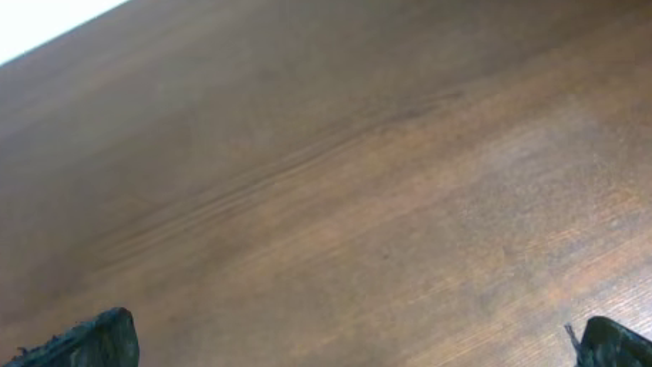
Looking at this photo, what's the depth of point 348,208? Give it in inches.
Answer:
The depth is 19.4 inches.
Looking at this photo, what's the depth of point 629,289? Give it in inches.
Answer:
The depth is 15.3 inches.
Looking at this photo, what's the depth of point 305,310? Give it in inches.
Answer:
The depth is 18.3 inches.
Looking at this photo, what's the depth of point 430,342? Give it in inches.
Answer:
The depth is 16.5 inches.
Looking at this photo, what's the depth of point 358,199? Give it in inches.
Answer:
The depth is 19.4 inches.
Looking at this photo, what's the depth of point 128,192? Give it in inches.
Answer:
The depth is 22.9 inches.
